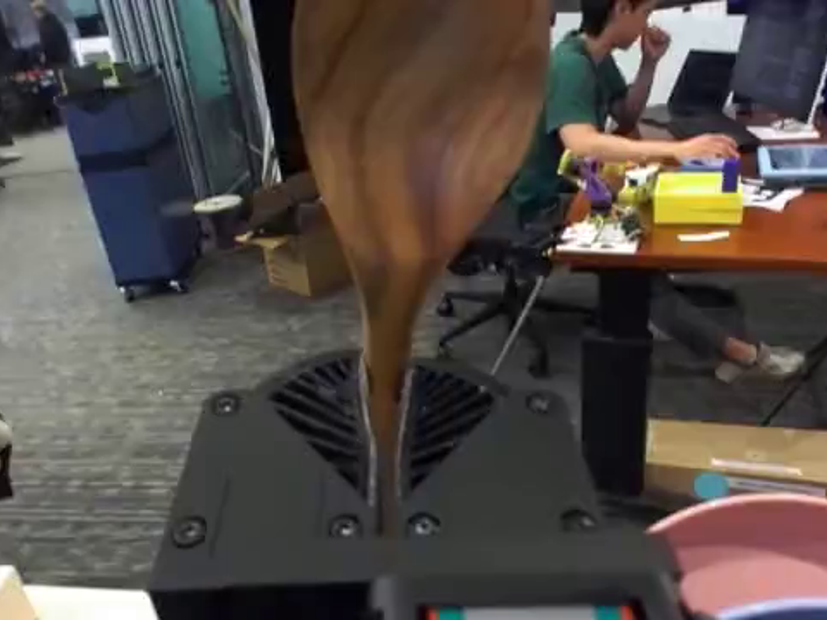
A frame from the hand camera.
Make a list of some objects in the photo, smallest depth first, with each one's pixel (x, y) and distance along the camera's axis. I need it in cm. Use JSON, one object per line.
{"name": "yellow box", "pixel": [677, 197], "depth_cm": 131.3}
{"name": "black laptop", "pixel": [702, 86], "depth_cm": 243.7}
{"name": "cardboard box", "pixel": [310, 262], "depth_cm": 309.7}
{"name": "blue rolling cabinet", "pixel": [140, 193], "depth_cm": 319.7}

